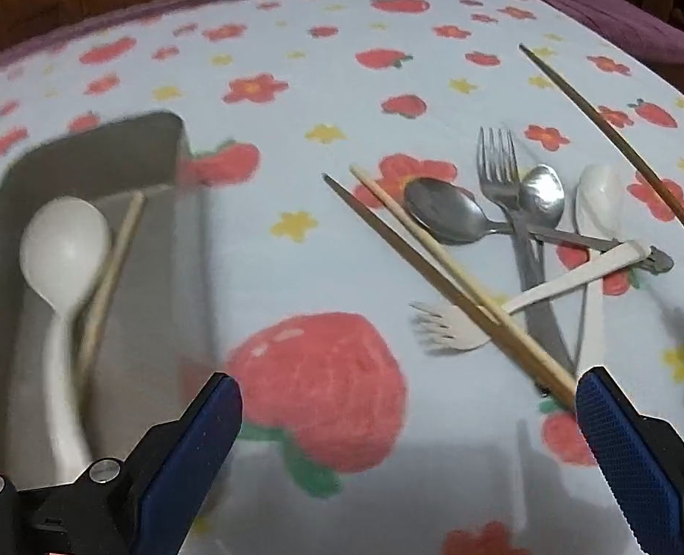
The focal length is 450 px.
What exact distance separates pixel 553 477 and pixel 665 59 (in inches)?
42.29

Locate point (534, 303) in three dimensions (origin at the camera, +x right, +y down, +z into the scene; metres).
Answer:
(0.093, 0.014, 0.207)

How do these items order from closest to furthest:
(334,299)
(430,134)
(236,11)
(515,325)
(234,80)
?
1. (515,325)
2. (334,299)
3. (430,134)
4. (234,80)
5. (236,11)

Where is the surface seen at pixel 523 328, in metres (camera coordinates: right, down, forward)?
(0.085, 0.025, 0.200)

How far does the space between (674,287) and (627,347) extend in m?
0.062

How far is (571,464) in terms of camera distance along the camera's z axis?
15.7 centimetres

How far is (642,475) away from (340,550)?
0.373 ft

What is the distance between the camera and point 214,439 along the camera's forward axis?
0.328 feet

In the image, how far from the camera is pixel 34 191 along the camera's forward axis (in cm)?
23.4

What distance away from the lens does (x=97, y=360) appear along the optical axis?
0.642ft

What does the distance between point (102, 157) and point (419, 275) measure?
20.4cm

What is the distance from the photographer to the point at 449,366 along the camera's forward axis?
19.1 centimetres

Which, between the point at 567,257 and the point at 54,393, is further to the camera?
the point at 567,257

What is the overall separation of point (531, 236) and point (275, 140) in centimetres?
18.4

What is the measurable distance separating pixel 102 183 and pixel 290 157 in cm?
12.7

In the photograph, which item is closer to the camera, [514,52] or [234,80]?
[234,80]

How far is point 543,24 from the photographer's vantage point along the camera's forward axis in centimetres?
48.3

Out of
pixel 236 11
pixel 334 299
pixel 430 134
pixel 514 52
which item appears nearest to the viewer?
pixel 334 299

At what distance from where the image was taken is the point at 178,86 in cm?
37.3

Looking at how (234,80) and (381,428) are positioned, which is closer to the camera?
(381,428)

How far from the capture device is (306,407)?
183mm

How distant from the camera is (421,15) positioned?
48.0 cm

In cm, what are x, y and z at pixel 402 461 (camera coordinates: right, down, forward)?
(2.2, 7.2, 16.6)
